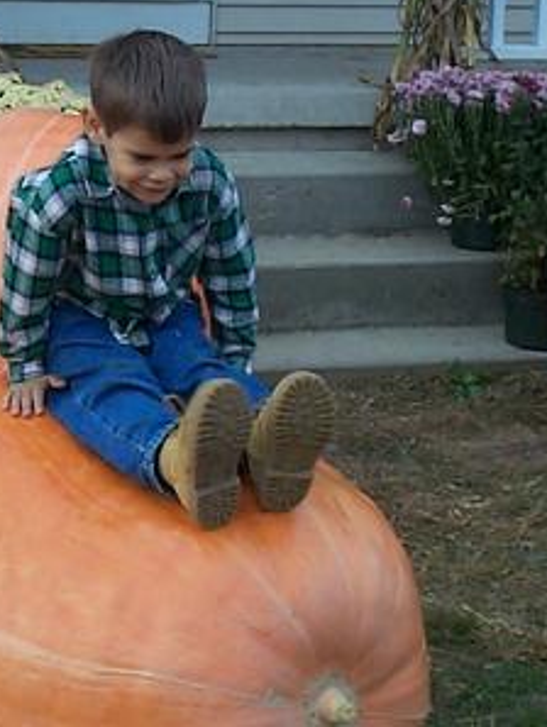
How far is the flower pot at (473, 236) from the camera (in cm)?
623.4
